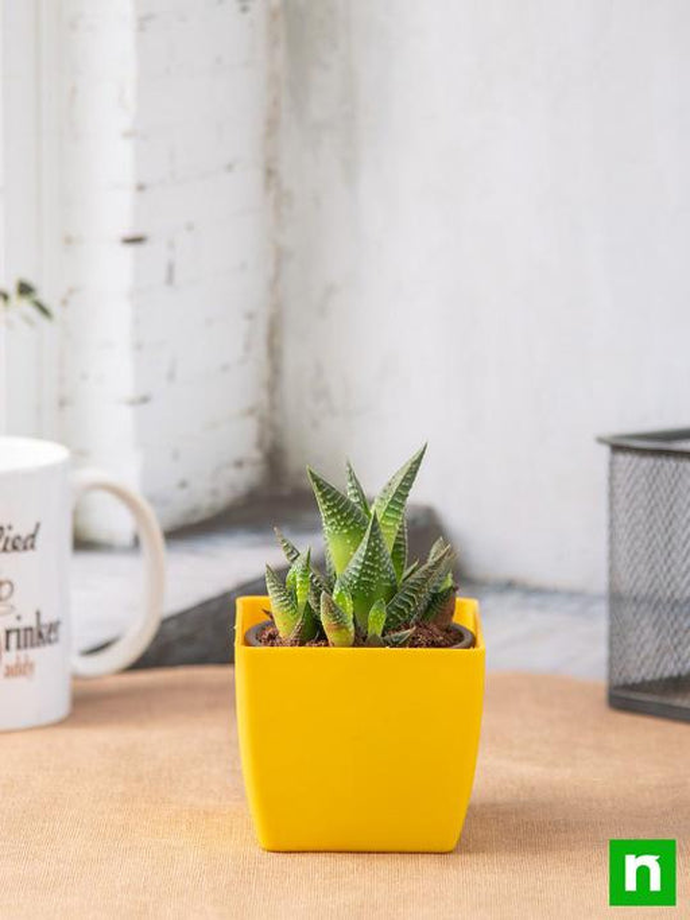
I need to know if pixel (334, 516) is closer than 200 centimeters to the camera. Yes.
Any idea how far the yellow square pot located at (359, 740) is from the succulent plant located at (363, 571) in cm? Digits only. 6.4
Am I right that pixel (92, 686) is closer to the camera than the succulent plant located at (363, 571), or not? No.
